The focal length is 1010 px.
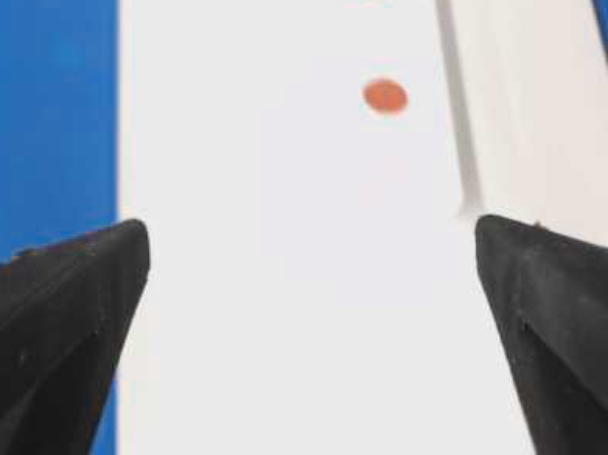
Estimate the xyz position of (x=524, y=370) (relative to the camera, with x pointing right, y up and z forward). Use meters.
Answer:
(0.030, -0.020, 0.138)

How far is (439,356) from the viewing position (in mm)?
389

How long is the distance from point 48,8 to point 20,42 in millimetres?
21

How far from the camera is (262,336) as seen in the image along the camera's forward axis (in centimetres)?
38.9

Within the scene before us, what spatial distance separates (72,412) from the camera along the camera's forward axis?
13.1 centimetres

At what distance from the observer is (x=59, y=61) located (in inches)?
17.33

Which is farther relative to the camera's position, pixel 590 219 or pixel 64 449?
pixel 590 219

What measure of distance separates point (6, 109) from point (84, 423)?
0.319 m

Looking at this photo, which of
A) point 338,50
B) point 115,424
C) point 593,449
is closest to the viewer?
point 593,449

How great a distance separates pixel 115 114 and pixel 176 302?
9.1 centimetres

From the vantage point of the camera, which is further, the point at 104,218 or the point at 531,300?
the point at 104,218

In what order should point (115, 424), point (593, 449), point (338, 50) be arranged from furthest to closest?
point (338, 50)
point (115, 424)
point (593, 449)

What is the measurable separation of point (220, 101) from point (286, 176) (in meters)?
0.046

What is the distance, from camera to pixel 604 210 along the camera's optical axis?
16.61 inches

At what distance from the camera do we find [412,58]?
43.4cm

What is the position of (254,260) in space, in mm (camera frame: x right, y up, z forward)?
(-20, -13, 402)

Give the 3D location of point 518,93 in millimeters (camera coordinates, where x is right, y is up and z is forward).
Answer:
(95, 59, 444)

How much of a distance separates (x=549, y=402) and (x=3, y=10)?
14.93 inches

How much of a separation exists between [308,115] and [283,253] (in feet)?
0.214

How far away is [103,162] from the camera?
0.420 m

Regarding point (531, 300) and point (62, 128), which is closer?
point (531, 300)

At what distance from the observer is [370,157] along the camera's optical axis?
41.9cm

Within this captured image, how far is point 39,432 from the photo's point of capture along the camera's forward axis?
123 mm
